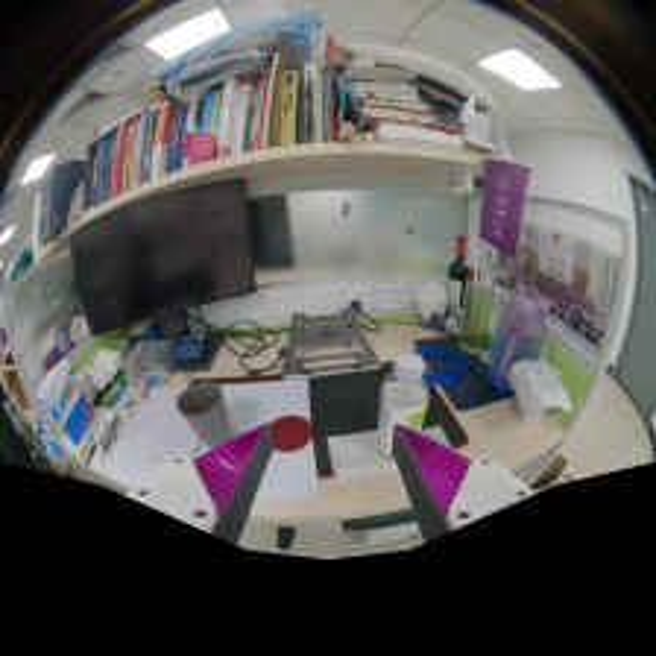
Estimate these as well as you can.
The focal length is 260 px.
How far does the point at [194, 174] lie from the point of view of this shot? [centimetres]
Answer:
37.8 cm.
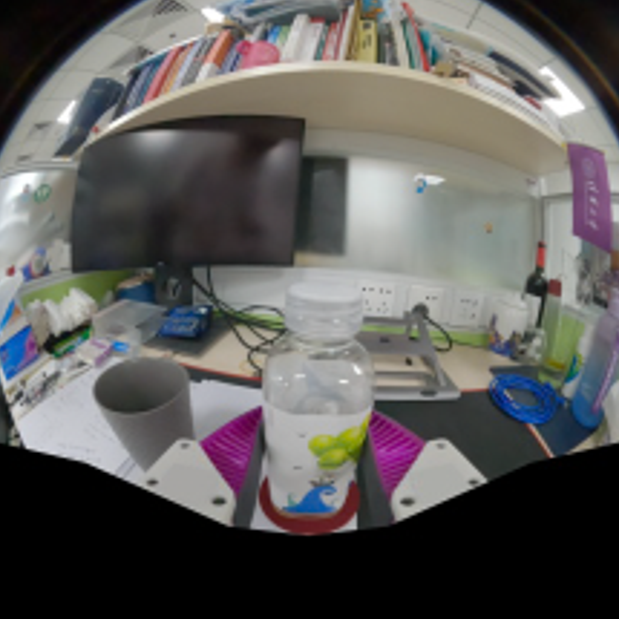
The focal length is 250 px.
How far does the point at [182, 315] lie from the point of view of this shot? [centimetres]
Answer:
48.5 cm.
